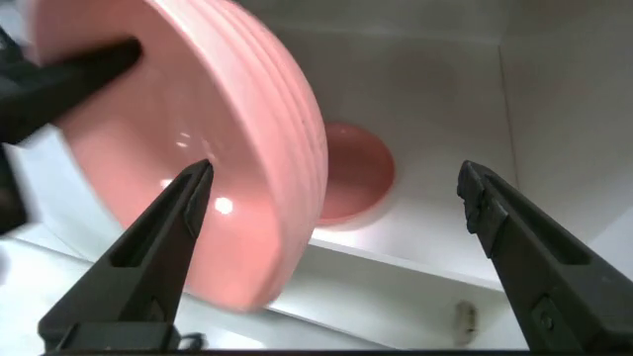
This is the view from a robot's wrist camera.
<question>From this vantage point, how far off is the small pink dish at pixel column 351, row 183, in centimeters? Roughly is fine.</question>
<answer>36</answer>
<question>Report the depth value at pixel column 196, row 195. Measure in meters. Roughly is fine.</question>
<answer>0.10</answer>
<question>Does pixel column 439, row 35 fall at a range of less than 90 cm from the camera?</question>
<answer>Yes.</answer>
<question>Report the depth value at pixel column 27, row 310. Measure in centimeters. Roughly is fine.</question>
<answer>75</answer>
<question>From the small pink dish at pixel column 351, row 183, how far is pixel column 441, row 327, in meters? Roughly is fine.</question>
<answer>0.33</answer>
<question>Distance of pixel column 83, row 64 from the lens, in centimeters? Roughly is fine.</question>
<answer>14</answer>
